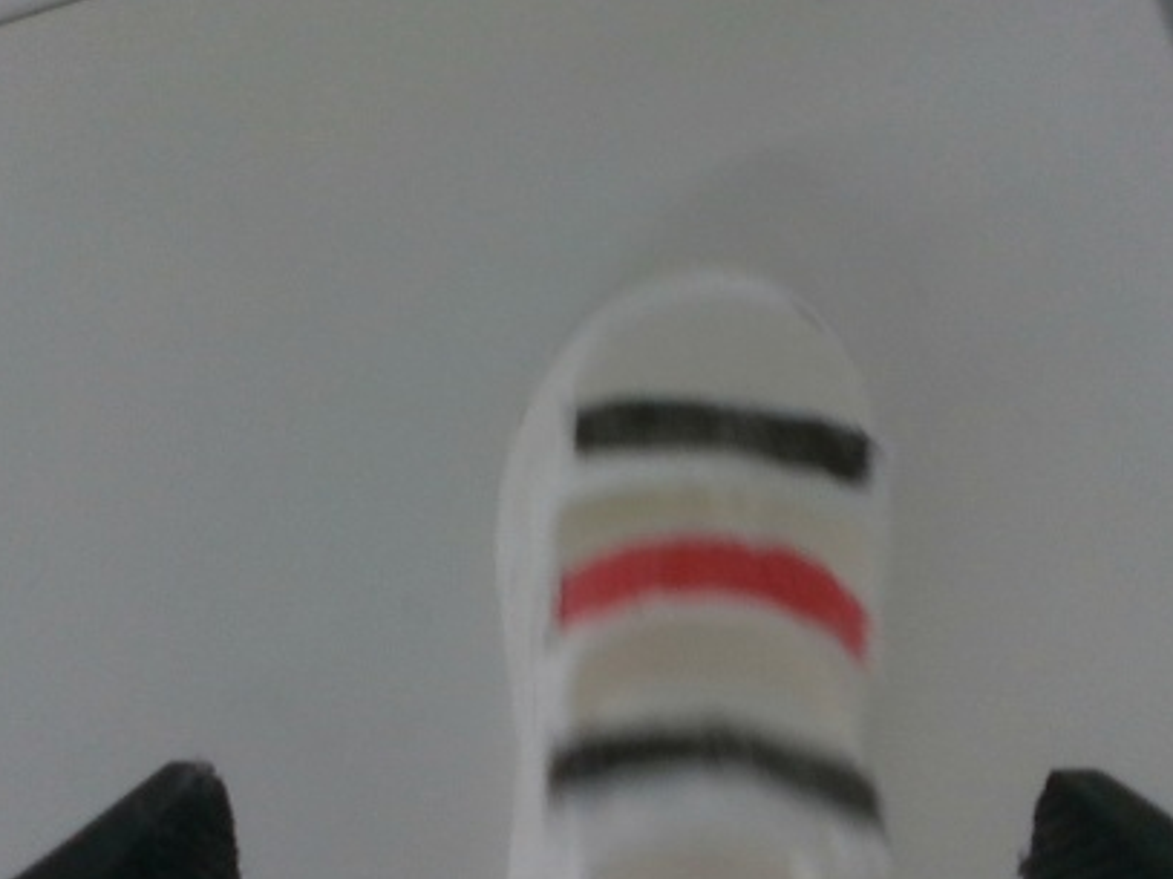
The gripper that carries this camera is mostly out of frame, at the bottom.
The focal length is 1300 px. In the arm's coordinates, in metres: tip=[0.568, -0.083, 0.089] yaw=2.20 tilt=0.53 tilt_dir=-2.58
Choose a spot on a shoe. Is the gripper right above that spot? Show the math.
Shoe: pixel (707, 641)
Going straight down, the gripper lands at: (594, 836)
Offset right in the image ≈ 0.015 m
Offset up in the image ≈ 0.024 m
Image right, in the arm's axes = (cos(yaw), sin(yaw)) = (cos(2.20), sin(2.20)) = (-0.589, 0.808)
Image up, in the arm's axes = (-sin(yaw), cos(yaw)) = (-0.808, -0.589)
Move = offset right * image right + offset up * image up = 0.015 * (-0.589, 0.808) + 0.024 * (-0.808, -0.589) = (-0.028, -0.002) m
Target = tip + move = (0.568, -0.083) + (-0.028, -0.002) = (0.540, -0.085) m
Distance to move = sqrt((-0.028)^2 + (-0.002)^2) = 0.028 m
Lined up (within 0.02 m)? 0.028 >= 0.02, so no
